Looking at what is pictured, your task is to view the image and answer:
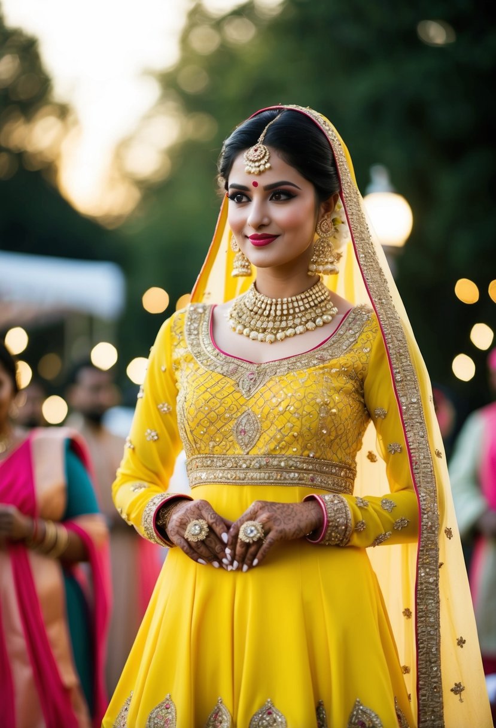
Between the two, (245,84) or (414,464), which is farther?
(245,84)

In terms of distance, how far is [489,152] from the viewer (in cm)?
1166

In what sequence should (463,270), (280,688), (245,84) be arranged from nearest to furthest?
(280,688), (463,270), (245,84)

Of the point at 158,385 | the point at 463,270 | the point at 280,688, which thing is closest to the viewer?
the point at 280,688

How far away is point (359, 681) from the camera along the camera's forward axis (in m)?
2.37

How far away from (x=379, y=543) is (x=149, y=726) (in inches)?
26.5

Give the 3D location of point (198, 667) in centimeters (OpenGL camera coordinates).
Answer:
(-11, -69, -244)

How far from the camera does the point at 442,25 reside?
1182 centimetres

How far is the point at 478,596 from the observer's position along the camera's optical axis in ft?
20.4

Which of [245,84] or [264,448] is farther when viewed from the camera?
[245,84]

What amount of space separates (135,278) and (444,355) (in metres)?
14.8

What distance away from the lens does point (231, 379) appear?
2.60 meters

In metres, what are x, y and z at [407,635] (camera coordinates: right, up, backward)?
(0.40, -0.68, -2.67)

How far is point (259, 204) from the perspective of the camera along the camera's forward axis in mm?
2584

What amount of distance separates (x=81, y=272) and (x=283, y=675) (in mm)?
12413

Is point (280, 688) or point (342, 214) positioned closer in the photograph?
point (280, 688)

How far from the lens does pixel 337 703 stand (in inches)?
91.7

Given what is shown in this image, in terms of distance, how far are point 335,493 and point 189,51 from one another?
74.8ft

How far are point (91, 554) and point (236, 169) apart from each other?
6.81 ft

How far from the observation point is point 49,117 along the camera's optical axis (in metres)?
25.2

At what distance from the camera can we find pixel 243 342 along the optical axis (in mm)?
2707

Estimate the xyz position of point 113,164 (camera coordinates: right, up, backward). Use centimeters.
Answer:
(-367, 544, -2905)

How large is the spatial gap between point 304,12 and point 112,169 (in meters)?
15.8
